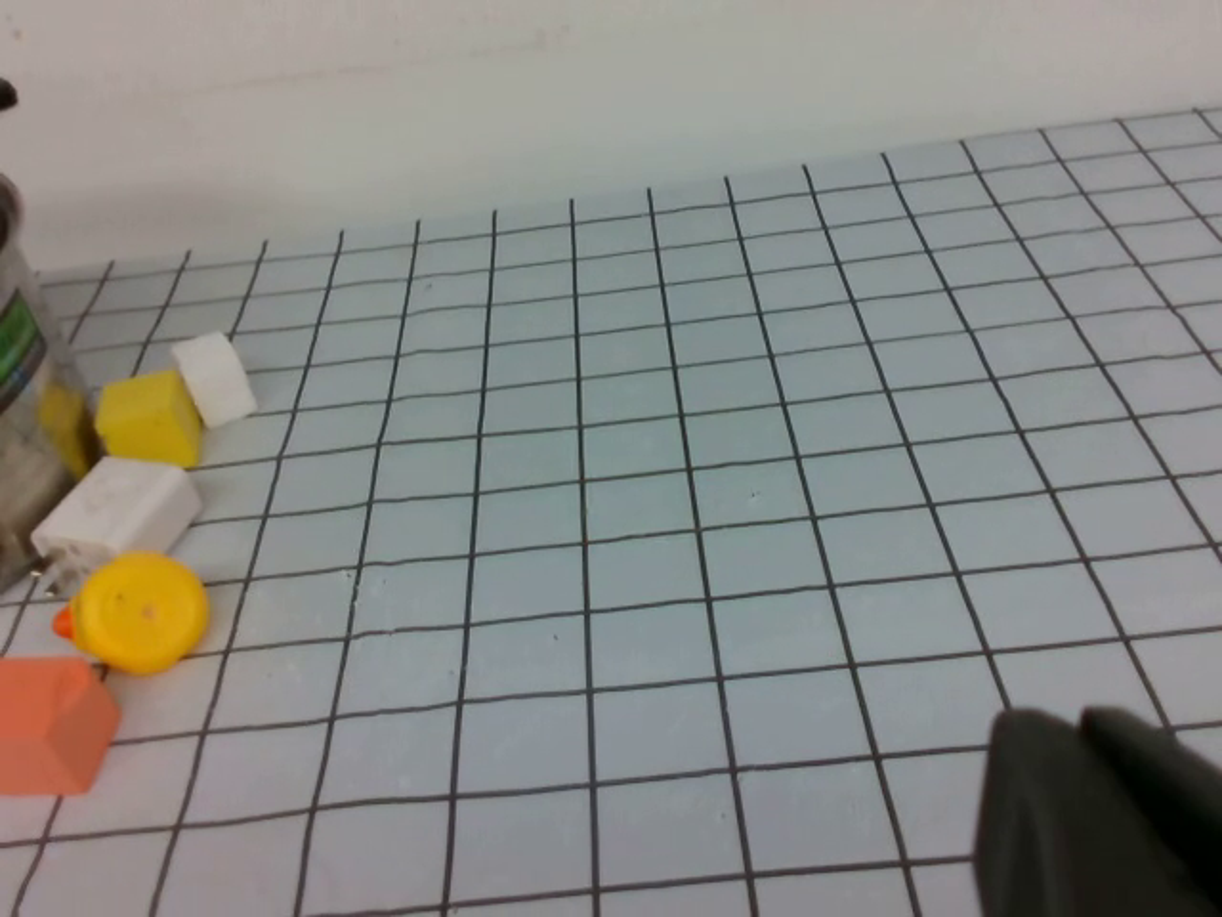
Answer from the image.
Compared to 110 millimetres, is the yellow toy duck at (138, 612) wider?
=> no
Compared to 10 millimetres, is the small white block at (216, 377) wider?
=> yes
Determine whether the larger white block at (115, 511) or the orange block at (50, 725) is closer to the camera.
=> the orange block
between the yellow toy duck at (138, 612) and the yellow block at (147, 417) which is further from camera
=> the yellow block
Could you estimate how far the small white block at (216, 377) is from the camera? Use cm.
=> 57.2 centimetres
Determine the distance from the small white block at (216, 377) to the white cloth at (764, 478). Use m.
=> 0.273 metres
